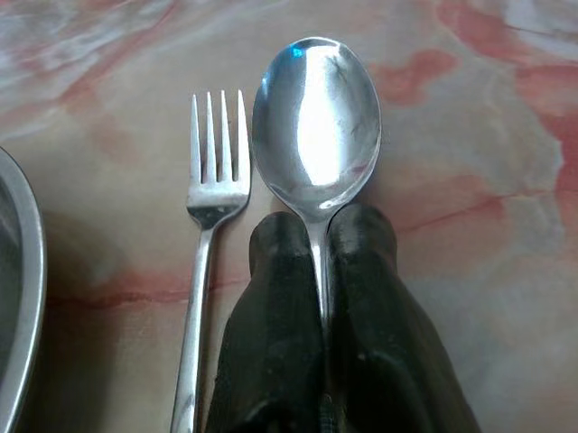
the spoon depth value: 112 millimetres
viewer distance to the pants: Pants not found
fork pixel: column 213, row 198
